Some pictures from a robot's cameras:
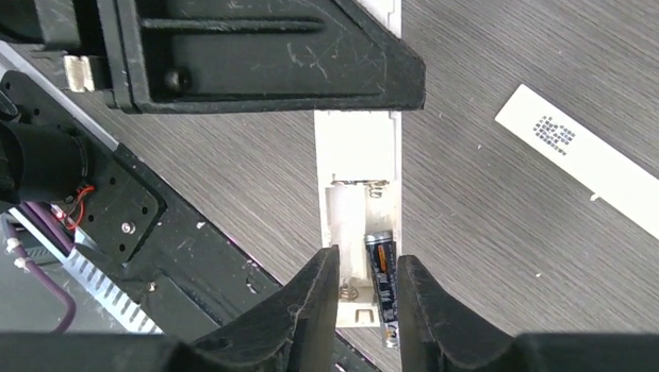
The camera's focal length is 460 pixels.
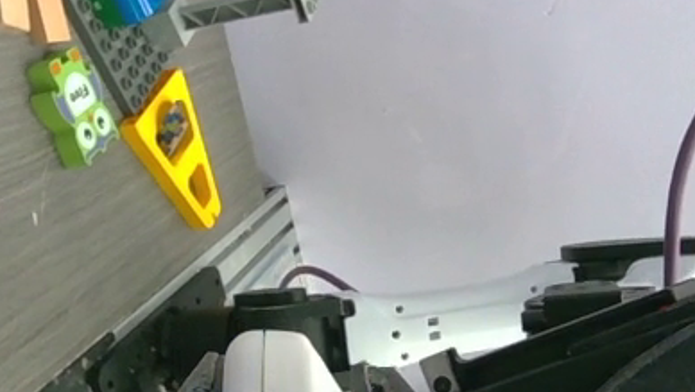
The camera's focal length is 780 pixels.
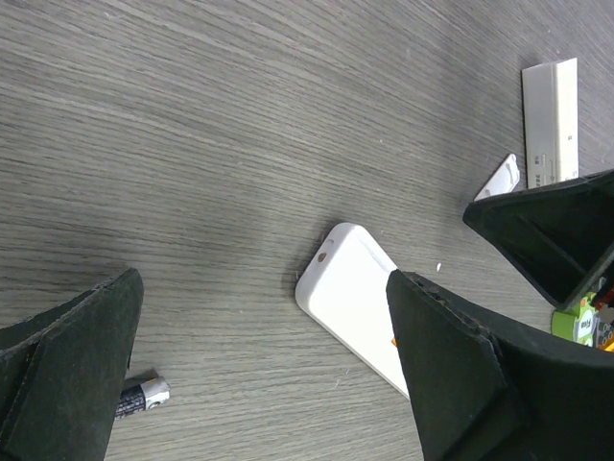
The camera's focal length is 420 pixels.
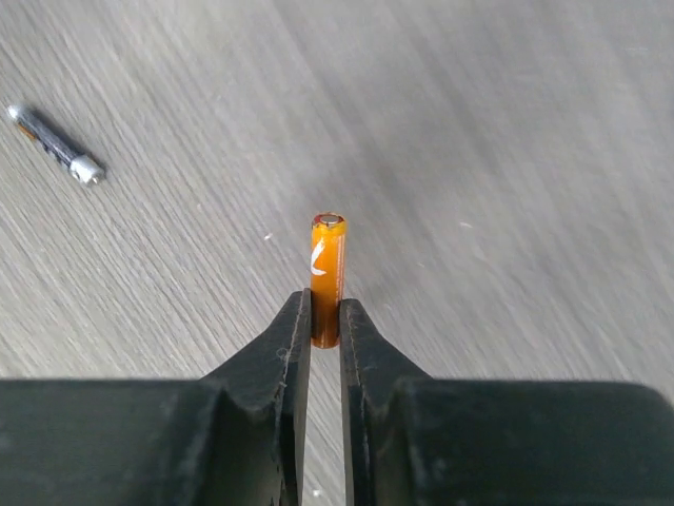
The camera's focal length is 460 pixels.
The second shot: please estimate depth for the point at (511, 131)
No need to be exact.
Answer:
~792 millimetres
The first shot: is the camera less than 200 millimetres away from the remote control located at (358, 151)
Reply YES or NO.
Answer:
YES
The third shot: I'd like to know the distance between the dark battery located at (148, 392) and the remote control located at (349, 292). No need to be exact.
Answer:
~97 millimetres
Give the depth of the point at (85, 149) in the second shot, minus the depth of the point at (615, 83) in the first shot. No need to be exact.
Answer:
233 millimetres
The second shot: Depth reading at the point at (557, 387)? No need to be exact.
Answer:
~219 millimetres
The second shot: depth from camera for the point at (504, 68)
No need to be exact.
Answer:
~776 millimetres
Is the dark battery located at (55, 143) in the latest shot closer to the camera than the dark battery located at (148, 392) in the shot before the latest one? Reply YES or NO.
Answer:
NO
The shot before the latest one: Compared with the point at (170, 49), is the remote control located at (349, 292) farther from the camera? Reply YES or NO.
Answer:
YES
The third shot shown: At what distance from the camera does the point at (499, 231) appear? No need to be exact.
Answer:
~248 millimetres
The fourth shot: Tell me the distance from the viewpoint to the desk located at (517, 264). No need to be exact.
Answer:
~198 millimetres
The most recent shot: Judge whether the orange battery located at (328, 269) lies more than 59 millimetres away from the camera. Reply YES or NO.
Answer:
YES
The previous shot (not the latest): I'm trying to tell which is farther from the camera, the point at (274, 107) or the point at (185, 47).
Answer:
The point at (274, 107)
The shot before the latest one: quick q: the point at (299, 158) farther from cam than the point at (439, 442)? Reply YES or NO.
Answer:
YES
